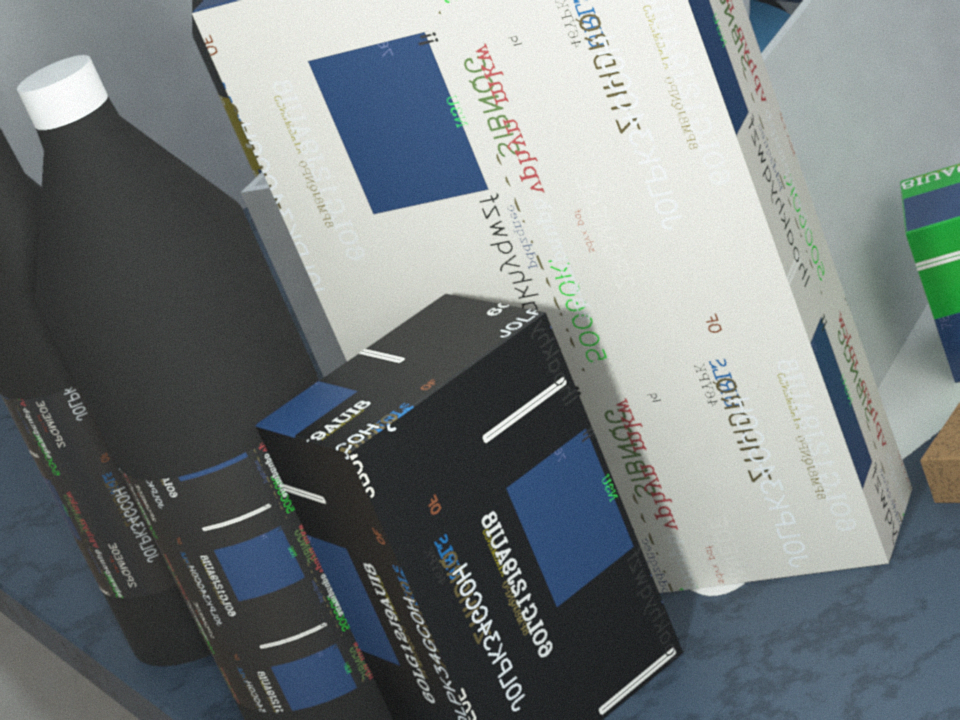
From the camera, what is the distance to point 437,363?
0.96m

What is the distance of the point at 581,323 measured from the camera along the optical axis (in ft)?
3.34

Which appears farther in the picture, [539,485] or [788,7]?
[788,7]

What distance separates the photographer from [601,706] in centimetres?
100.8

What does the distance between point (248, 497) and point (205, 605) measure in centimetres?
5.9

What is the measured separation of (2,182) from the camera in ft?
3.62

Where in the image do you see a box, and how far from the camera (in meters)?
(472, 522), 0.957 meters

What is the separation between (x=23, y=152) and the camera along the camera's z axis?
1632 mm

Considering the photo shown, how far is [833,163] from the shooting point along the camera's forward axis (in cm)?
114.8

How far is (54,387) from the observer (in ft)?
3.67

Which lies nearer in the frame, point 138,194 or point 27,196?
point 138,194

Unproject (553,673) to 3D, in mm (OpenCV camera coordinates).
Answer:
(29, 123, 991)

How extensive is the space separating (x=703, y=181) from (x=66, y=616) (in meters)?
0.47

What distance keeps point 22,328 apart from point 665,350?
291 mm

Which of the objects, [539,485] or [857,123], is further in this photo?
[857,123]

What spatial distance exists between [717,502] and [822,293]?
99mm

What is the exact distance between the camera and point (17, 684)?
1.70 meters

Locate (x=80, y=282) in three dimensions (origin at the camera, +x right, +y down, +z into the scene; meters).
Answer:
(-0.151, -0.029, 0.951)
